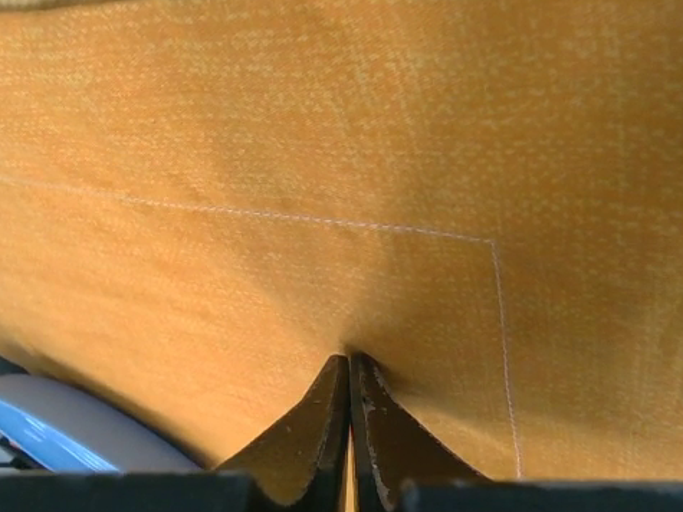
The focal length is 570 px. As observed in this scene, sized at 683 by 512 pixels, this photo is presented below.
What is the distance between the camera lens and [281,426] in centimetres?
9.3

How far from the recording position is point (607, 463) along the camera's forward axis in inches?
4.64

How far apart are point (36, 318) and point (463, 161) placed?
225mm

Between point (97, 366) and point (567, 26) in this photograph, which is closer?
point (567, 26)

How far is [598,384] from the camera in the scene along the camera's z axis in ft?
0.336

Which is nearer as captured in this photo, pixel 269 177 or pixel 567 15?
pixel 567 15

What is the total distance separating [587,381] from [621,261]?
32mm

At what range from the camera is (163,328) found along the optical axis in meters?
0.186

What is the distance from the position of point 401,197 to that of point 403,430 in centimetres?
3.9

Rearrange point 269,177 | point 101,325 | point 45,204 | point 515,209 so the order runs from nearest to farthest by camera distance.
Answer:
1. point 515,209
2. point 269,177
3. point 45,204
4. point 101,325

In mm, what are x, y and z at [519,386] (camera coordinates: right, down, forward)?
(37, 27, 114)

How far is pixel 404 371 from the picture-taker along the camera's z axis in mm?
132

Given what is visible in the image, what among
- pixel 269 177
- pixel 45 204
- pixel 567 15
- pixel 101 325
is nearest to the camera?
pixel 567 15

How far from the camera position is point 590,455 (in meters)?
0.118

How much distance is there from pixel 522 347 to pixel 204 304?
0.297 feet

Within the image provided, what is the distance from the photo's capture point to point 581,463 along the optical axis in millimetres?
122

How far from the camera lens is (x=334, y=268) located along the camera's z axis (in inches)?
4.67

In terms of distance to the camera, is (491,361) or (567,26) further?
(491,361)

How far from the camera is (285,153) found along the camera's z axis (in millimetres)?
103

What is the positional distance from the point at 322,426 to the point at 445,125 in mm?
52

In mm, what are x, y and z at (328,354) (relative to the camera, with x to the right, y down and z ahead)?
(-3, 25, 144)

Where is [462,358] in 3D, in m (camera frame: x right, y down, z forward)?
(0.026, 0.022, 0.118)
